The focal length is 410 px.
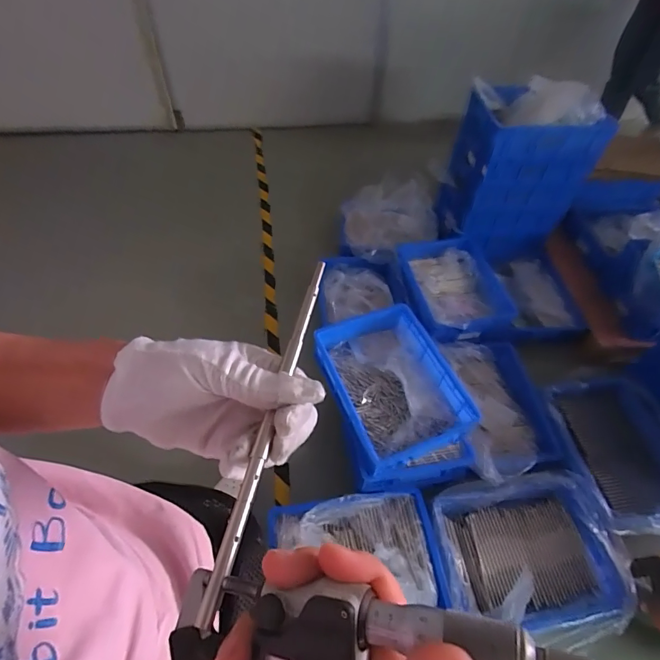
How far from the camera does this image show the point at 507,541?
105.5cm

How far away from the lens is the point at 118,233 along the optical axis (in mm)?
1893

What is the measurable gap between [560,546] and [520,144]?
1105 mm

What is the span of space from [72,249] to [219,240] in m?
0.733

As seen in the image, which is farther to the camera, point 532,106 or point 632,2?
point 632,2

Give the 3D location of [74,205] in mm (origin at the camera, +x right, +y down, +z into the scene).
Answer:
(-1175, -571, 1903)

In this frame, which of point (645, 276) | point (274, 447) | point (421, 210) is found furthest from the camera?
point (421, 210)

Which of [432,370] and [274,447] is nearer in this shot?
[274,447]

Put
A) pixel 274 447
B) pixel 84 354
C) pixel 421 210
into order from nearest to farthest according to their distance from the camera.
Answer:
1. pixel 274 447
2. pixel 84 354
3. pixel 421 210

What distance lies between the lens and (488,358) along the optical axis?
4.481 feet

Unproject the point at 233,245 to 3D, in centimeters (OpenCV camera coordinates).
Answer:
(-40.0, -35.4, 171.8)

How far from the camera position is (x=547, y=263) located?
4.900 ft

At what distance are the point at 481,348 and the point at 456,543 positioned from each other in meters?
0.601

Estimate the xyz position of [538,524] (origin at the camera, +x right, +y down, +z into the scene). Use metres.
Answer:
(0.536, 0.500, 1.064)

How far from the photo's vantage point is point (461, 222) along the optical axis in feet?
5.084

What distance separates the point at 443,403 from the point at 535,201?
0.784 metres

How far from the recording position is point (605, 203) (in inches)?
57.38

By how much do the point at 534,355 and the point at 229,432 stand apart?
1.472 metres

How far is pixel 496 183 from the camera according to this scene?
53.49 inches

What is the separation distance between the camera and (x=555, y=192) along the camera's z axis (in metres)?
1.317

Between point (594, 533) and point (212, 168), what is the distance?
1923 mm

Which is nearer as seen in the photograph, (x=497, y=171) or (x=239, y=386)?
(x=239, y=386)

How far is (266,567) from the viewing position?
0.169 metres
